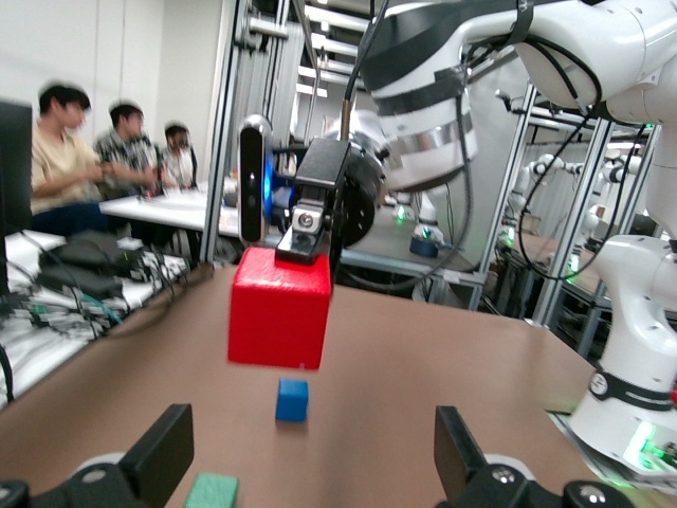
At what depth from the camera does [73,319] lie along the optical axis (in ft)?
2.921

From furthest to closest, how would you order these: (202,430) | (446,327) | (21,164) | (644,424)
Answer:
(446,327) → (21,164) → (644,424) → (202,430)

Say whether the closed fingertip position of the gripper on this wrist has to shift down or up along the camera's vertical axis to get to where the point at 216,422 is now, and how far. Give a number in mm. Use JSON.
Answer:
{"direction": "down", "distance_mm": 200}

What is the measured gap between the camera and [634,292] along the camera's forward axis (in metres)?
0.731

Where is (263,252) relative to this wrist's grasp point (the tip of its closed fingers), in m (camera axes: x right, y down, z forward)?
(-0.058, -0.068, 0.194)

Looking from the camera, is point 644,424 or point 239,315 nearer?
point 239,315

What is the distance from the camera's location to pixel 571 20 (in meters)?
0.418

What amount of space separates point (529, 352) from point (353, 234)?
38.70 inches

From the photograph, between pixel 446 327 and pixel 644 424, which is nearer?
pixel 644 424

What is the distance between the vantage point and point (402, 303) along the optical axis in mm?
1435

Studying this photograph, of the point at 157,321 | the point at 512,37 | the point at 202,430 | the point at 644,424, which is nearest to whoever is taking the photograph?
the point at 512,37

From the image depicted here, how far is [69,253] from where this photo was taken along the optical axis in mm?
1165

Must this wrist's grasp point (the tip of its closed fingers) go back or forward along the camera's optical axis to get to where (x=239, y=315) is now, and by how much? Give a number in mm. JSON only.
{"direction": "forward", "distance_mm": 147}

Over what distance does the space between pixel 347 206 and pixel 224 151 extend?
1090mm

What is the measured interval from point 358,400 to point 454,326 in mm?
606

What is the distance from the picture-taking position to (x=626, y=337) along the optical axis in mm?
732

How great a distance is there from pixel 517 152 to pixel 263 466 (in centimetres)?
200.3

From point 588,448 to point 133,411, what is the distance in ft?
2.680

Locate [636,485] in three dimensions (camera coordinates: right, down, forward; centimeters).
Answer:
(50.0, 38.5, 69.2)

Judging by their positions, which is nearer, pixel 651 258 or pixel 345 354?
pixel 651 258

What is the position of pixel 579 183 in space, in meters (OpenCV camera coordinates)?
(0.819, -0.258, 1.404)

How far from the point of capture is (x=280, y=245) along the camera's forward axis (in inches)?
13.74

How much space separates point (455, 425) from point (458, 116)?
0.364 meters

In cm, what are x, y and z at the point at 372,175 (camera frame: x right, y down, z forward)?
(3.1, -8.4, 41.4)

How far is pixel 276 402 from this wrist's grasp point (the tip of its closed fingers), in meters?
0.612

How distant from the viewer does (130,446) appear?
0.572m

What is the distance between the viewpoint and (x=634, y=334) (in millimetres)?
722
